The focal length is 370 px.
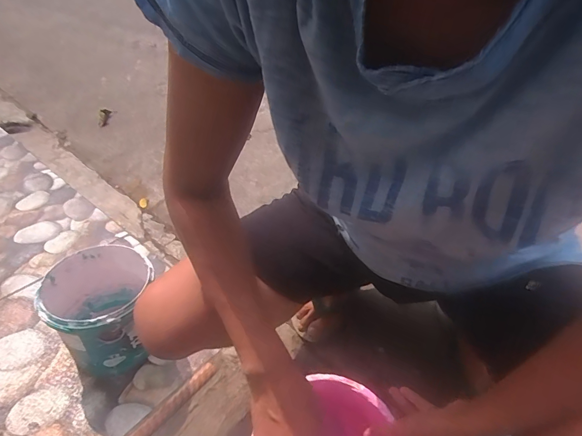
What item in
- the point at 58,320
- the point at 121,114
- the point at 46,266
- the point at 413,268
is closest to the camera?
the point at 413,268

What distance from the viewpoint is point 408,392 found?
472 millimetres

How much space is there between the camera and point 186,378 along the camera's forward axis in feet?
2.073

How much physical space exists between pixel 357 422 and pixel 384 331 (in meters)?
0.171

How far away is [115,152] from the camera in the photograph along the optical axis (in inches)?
46.05

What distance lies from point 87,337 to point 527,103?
59.7 centimetres

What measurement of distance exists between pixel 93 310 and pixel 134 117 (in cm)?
83.8

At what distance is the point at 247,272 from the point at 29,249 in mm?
709

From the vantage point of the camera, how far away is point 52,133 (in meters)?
1.270

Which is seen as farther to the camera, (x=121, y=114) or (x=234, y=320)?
(x=121, y=114)

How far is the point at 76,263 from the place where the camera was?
61.9 centimetres

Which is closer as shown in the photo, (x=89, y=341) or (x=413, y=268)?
(x=413, y=268)

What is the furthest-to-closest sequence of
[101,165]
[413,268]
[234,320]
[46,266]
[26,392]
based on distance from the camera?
[101,165]
[46,266]
[26,392]
[413,268]
[234,320]

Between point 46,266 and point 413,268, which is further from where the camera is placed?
point 46,266

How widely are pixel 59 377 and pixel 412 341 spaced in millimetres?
622

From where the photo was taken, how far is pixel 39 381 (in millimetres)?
607

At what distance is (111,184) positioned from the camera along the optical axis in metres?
1.065

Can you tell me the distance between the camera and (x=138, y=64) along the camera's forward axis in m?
1.571

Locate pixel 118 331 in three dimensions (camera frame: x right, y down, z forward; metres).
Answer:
(-0.265, 0.174, 0.561)

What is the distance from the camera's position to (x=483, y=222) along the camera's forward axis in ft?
0.831

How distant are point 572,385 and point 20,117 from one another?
1.681 metres

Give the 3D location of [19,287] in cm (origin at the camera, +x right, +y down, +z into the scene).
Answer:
(-56.0, 14.3, 75.5)

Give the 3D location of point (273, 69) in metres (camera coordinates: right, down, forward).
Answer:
(-0.011, -0.096, 0.237)
